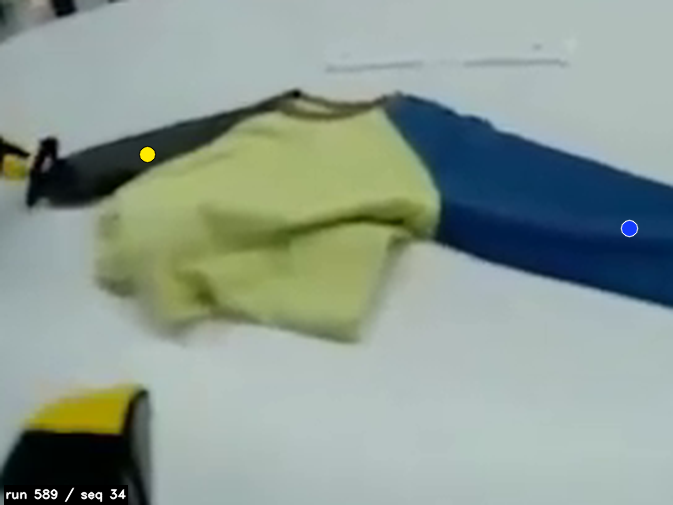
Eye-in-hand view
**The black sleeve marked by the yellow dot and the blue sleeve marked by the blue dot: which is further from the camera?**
the black sleeve

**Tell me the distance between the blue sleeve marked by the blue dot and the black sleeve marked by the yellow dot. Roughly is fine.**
48 cm

